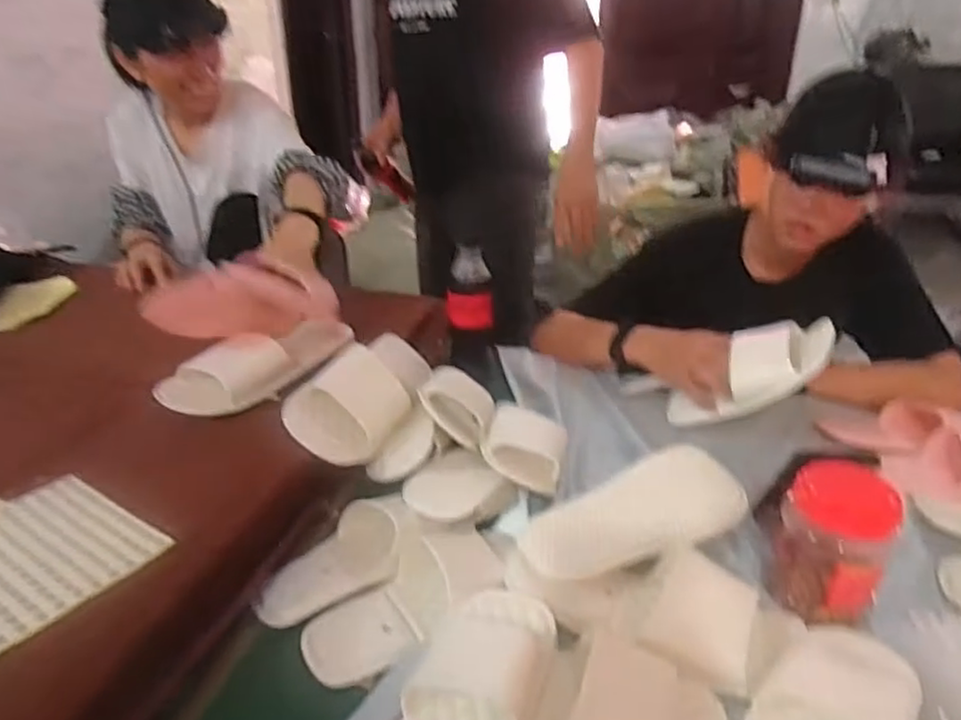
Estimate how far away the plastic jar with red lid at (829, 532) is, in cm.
64.5
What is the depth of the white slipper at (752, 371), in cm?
86.1
